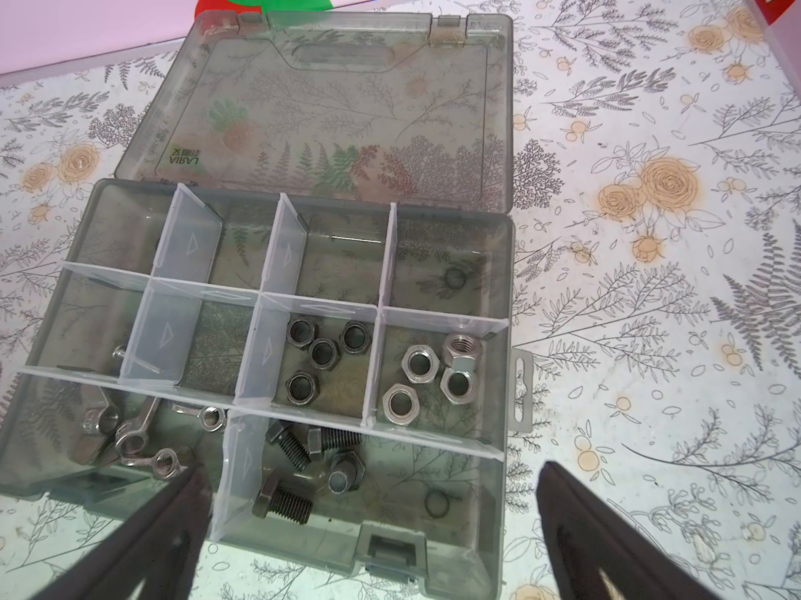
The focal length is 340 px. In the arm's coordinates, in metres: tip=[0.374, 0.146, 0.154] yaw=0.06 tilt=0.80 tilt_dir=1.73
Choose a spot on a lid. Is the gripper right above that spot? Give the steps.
Lid: pixel (334, 105)
Where the gripper would land: (395, 447)
Error right in the image ≈ -0.052 m
Error up in the image ≈ 0.270 m
Image right, in the arm's axes = (cos(yaw), sin(yaw)) = (cos(0.06), sin(0.06)) = (0.998, 0.060)
Image up, in the arm's axes = (-sin(yaw), cos(yaw)) = (-0.060, 0.998)
Move = error right × image right + error up × image up = -0.052 × (0.998, 0.060) + 0.270 × (-0.060, 0.998) = (-0.068, 0.266) m
Goal = tip + move = (0.374, 0.146) + (-0.068, 0.266) = (0.306, 0.412) m
Length of the move = √((-0.068)² + 0.266²) = 0.275 m
Lined up (within 0.02 m)? 0.275 ≥ 0.02, so no
